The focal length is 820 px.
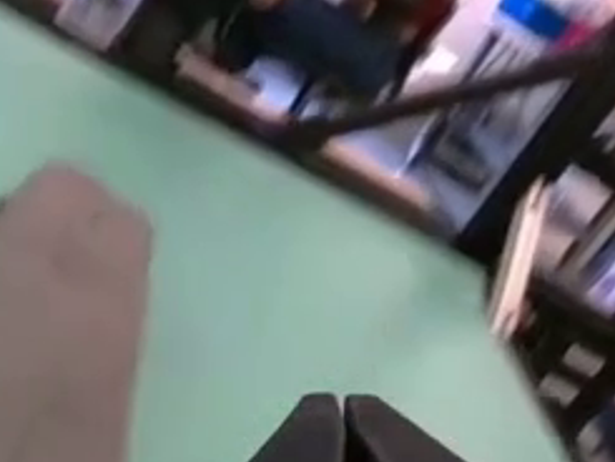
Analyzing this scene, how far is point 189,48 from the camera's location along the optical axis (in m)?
0.716

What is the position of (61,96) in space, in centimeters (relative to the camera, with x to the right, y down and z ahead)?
(-17.8, -9.7, 58.7)

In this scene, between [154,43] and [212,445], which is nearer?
[212,445]

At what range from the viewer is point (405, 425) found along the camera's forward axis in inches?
3.67

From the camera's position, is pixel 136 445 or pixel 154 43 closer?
pixel 136 445

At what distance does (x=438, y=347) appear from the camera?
618mm

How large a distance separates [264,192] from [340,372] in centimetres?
22.6

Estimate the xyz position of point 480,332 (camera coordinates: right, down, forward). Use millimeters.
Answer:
(147, 88, 701)

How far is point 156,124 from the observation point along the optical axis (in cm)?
65.3

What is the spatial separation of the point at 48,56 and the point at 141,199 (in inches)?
7.44

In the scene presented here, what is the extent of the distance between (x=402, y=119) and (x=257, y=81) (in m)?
0.138

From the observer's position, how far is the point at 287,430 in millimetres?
92

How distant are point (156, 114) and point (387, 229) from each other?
0.818ft

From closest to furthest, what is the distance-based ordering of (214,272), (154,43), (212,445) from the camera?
1. (212,445)
2. (214,272)
3. (154,43)

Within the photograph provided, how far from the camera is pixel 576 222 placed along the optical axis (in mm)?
881

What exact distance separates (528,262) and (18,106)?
20.14 inches

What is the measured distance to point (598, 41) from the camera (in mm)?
753

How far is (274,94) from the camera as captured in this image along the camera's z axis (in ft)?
2.476

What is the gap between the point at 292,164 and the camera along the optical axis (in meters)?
0.783

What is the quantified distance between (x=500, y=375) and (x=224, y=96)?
1.122 feet

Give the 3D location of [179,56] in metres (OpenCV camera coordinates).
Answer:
(-0.113, -0.152, 0.719)

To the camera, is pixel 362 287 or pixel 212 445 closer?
pixel 212 445

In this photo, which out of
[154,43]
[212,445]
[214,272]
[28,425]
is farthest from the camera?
[154,43]
